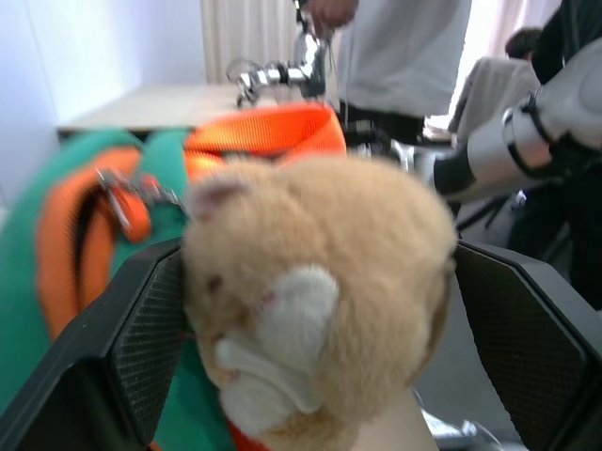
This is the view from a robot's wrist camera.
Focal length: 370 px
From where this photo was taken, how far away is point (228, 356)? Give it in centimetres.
About 8.5 cm.
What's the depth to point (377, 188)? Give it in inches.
The depth is 3.3 in.
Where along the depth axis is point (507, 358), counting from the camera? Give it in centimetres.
7.7 cm or so.
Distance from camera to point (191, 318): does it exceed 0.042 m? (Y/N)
Y
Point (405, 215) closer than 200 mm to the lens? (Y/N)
Y
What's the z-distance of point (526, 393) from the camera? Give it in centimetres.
Around 7.1 cm.
